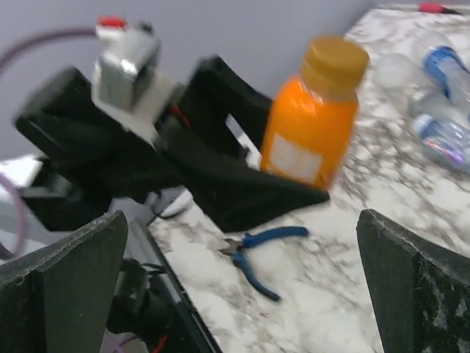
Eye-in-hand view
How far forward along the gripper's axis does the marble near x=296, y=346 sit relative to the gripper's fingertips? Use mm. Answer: 66 mm
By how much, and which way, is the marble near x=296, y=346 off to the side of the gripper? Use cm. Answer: Right by 5.7 cm
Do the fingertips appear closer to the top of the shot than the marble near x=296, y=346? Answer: Yes
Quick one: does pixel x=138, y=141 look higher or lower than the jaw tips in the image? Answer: Higher
